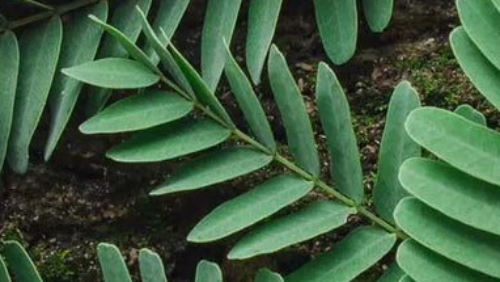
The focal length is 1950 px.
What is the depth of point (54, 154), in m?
0.318
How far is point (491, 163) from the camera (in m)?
0.276
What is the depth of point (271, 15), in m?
0.309
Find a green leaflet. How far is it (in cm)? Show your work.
Location: (33, 87)
Endpoints: (13, 169), (51, 19)
Apparent size = √((51 − 13)² + (169 − 19)²) = 155 px
Real size ≈ 2.5 cm
Distance = focal length × real size / apparent size = 1950 × 2.5 / 155 = 31.5 cm
